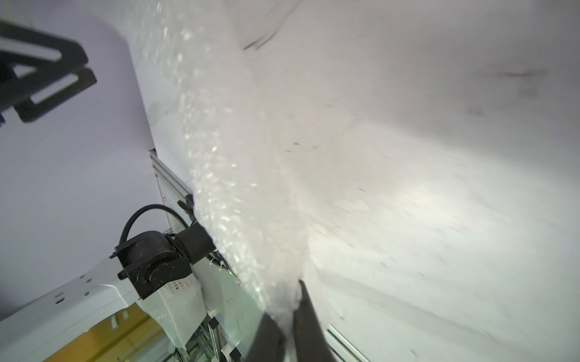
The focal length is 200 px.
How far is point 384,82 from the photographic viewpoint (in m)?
0.12

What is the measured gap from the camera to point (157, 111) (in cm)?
45.0

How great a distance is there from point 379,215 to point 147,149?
62.8 centimetres

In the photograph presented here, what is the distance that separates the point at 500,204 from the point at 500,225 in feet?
0.04

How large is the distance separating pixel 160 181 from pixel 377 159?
650 millimetres

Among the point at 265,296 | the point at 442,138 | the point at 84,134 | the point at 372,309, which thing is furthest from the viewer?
the point at 84,134

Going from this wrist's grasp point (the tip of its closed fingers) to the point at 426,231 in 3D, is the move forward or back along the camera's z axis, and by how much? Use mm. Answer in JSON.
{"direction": "forward", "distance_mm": 43}

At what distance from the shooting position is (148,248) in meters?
0.30

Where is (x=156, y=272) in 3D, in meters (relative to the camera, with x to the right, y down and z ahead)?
(-0.192, 0.129, 0.301)

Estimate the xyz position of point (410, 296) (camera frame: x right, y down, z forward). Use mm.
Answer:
(99, 87, 163)

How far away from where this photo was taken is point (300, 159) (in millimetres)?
194

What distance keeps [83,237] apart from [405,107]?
2.559 feet

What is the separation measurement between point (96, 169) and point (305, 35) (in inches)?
24.01

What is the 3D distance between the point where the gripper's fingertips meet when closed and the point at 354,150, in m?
0.10

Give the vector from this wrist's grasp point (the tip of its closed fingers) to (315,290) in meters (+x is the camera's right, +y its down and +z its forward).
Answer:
(0.034, 0.073, 0.148)

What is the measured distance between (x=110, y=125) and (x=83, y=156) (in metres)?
0.09

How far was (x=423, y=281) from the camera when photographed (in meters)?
0.15

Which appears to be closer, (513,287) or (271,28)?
(513,287)

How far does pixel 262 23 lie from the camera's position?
17.1cm

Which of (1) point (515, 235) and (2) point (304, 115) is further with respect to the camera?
(2) point (304, 115)

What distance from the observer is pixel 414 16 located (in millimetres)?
106

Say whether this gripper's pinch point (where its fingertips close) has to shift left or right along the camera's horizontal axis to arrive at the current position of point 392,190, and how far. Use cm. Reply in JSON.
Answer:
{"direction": "right", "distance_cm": 7.5}

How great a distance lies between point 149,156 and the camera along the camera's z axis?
0.58 metres

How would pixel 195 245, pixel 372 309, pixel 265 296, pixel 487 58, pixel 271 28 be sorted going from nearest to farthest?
pixel 265 296, pixel 487 58, pixel 271 28, pixel 372 309, pixel 195 245

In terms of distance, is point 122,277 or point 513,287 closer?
point 513,287

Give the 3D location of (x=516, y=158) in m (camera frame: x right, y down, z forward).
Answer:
(0.111, -0.010, 0.098)

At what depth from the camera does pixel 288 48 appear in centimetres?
16.3
